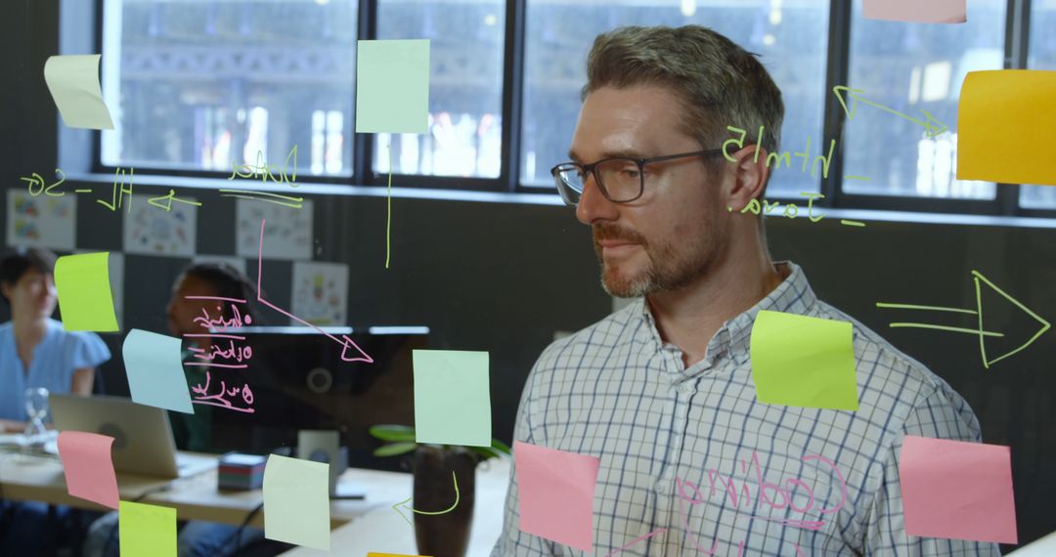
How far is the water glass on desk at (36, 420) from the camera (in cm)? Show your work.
Opposite edges: (36, 387), (37, 446)
True size ≈ 14.6 cm
Size in the image = √((37 − 36)² + (446 − 387)²) = 59 px
Focal length ≈ 1000 px
Distance from the camera = focal length × true size ÷ size in the image = 1000 × 14.6 ÷ 59 = 247.5 cm
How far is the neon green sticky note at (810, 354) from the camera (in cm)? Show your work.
Opposite edges: (750, 359), (855, 359)
True size ≈ 7.8 cm
Size in the image = 855 − 750 = 105 px
Distance from the camera = focal length × true size ÷ size in the image = 1000 × 7.8 ÷ 105 = 74.3 cm
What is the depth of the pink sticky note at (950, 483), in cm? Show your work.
Opposite edges: (900, 489), (1013, 489)
True size ≈ 8.1 cm
Size in the image = 1013 − 900 = 113 px
Distance from the camera = focal length × true size ÷ size in the image = 1000 × 8.1 ÷ 113 = 71.7 cm
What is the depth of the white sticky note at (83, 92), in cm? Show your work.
Opposite edges: (78, 54), (78, 129)
True size ≈ 8.0 cm
Size in the image = 129 − 54 = 75 px
Distance from the camera = focal length × true size ÷ size in the image = 1000 × 8.0 ÷ 75 = 106.7 cm
